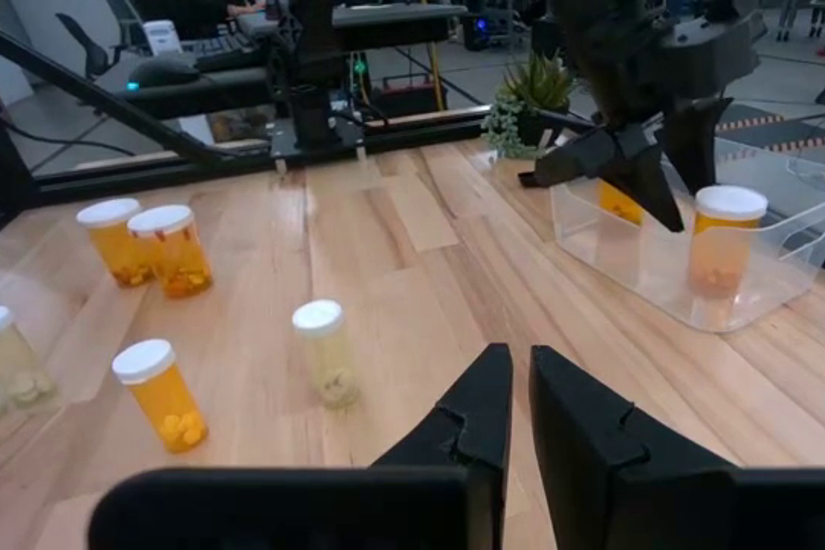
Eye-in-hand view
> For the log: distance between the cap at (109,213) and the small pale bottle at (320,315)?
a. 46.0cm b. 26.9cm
b. 26.9cm
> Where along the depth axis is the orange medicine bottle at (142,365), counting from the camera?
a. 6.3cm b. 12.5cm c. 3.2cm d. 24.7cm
d. 24.7cm
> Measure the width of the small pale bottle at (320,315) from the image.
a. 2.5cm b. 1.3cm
a. 2.5cm
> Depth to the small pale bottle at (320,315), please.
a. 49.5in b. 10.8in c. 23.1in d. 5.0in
b. 10.8in
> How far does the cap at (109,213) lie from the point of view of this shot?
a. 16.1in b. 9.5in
a. 16.1in
